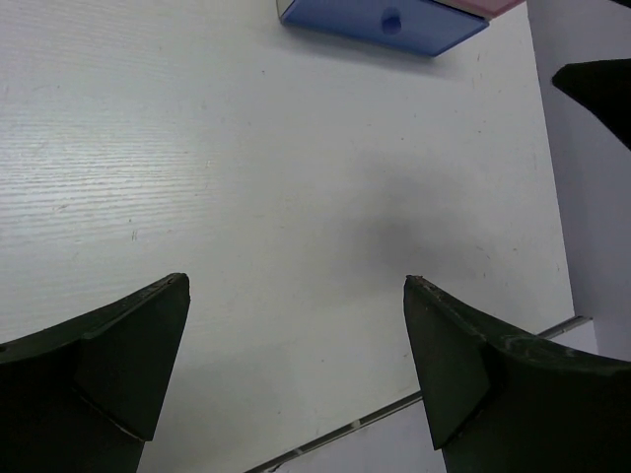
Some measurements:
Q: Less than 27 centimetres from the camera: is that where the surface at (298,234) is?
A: No
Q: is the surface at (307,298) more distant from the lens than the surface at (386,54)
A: No
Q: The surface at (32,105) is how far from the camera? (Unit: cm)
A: That's 26 centimetres.
